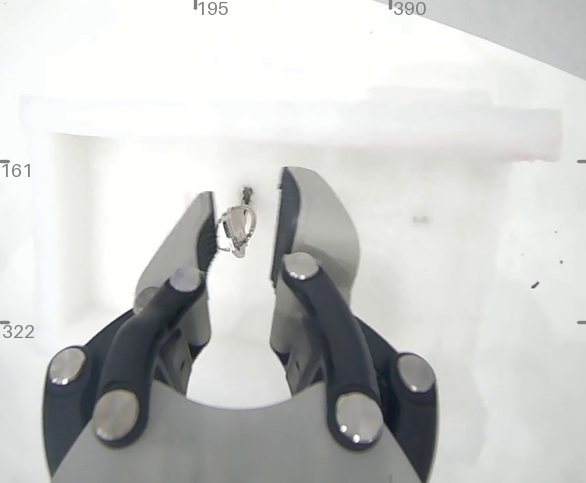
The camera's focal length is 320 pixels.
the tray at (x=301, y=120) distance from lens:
135 millimetres.
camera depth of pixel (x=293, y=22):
164 millimetres.
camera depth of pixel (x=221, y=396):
243 millimetres.
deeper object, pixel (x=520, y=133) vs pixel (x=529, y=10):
Pixel (x=529, y=10).
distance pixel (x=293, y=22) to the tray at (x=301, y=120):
76 millimetres.
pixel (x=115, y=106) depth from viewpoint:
142 millimetres.
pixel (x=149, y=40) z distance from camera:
176 millimetres.
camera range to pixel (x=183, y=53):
175 millimetres.
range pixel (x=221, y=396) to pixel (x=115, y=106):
207 millimetres.
